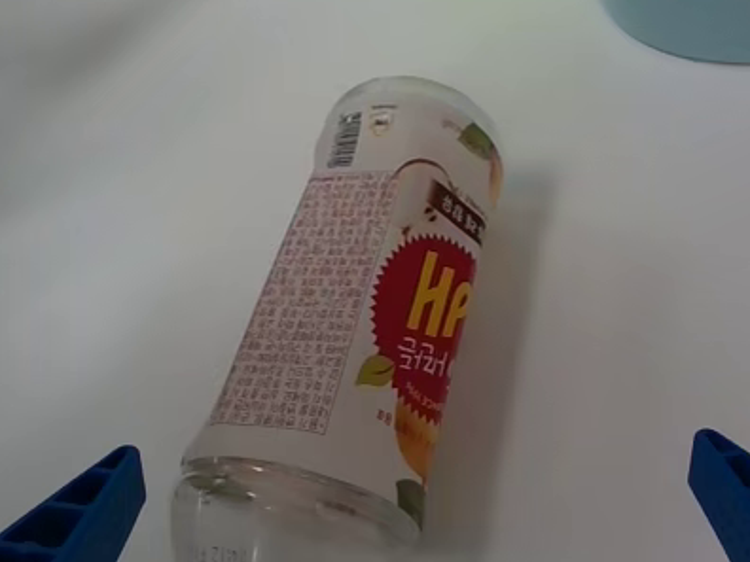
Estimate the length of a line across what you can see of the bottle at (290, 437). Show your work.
Real size ≈ 5.9 cm
Endpoints: (212, 416), (426, 474)
Size in pixels = sqrt((426 - 212)^2 + (474 - 416)^2) = 222 px
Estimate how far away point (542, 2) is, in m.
0.369
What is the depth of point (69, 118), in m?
0.450
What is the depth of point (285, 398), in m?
0.192
